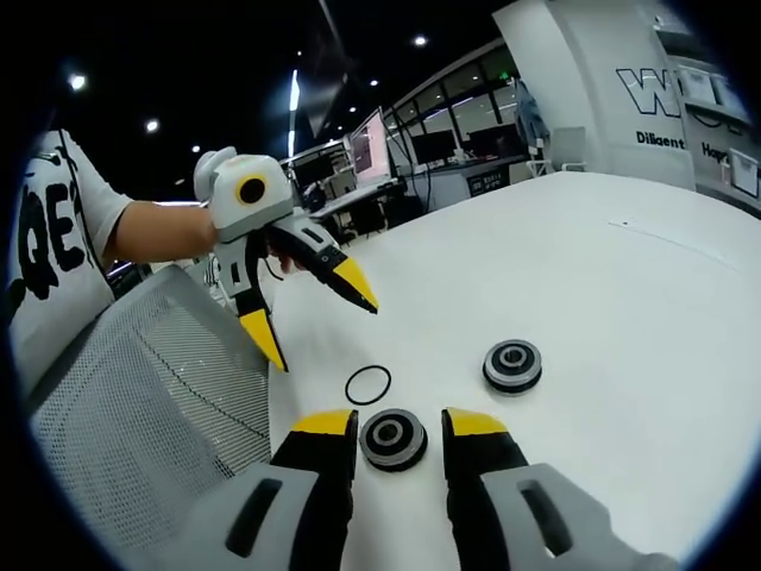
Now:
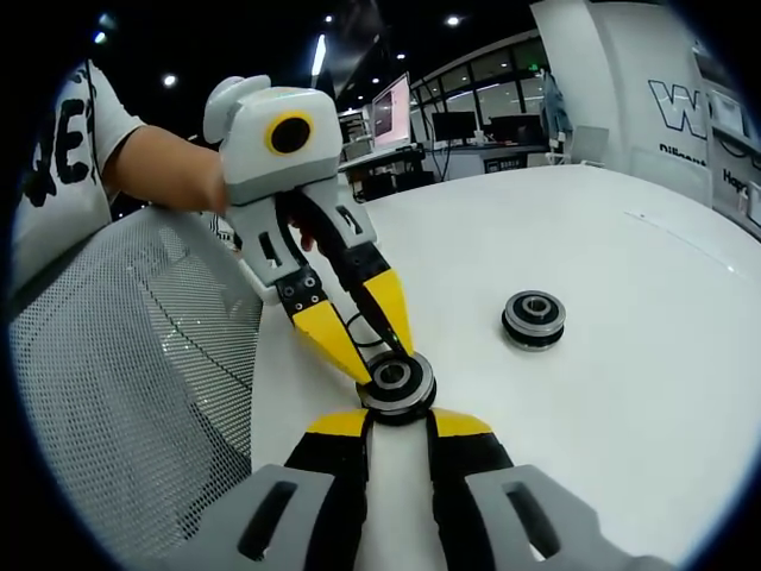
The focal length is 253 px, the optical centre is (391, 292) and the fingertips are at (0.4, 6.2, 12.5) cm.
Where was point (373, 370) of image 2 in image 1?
[373, 429]
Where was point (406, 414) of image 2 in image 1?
[405, 464]
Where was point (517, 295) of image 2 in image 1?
[495, 347]
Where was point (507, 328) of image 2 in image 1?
[488, 380]
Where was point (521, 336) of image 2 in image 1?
[501, 386]
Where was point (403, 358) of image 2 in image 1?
[396, 417]
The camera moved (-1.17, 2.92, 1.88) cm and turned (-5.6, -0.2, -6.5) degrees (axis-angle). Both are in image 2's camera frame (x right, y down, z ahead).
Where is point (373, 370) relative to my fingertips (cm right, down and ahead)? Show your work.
Same point in image 1: (373, 429)
Lens distortion: too large to triangulate
Estimated depth ~ 13.1 cm
Right of the camera ~ -1.0 cm
Down from the camera ~ 4.2 cm
From the fingertips = (right, down, depth) - fingertips = (-1.0, 4.2, 13.1) - (0.4, 6.2, 12.5) = (-1.4, -2.0, 0.6) cm
Between the fingers? no
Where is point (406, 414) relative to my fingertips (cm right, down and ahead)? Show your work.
Same point in image 1: (405, 464)
Lens distortion: too large to triangulate
Estimated depth ~ 11.4 cm
Right of the camera ~ 0.7 cm
Down from the camera ~ 6.0 cm
From the fingertips = (right, down, depth) - fingertips = (0.7, 6.0, 11.4) - (0.4, 6.2, 12.5) = (0.3, -0.2, -1.1) cm
Between the fingers? yes
